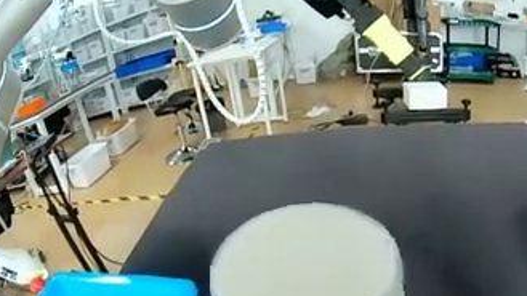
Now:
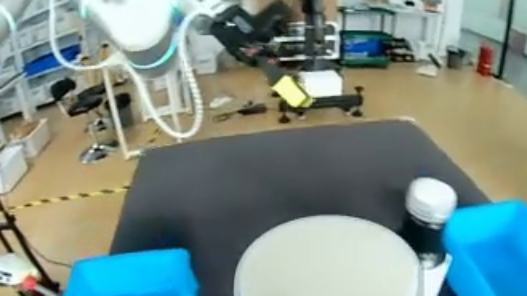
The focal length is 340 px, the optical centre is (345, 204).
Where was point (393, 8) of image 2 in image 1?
[497, 20]
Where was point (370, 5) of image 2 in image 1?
[474, 17]
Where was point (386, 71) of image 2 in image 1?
[492, 87]
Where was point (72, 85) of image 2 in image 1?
[163, 86]
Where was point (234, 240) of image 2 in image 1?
hidden
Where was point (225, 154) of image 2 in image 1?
[301, 150]
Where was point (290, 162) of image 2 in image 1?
[386, 164]
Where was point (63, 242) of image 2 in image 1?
[135, 240]
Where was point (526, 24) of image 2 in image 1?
out of view
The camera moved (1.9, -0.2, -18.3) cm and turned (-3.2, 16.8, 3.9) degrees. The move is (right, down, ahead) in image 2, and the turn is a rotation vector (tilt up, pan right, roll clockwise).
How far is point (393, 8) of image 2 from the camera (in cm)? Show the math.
In image 1: (497, 20)
Lens distortion: too large to triangulate
Depth ≈ 390.3 cm
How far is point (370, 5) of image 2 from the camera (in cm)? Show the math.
In image 1: (474, 17)
Lens distortion: too large to triangulate
Depth ≈ 387.4 cm
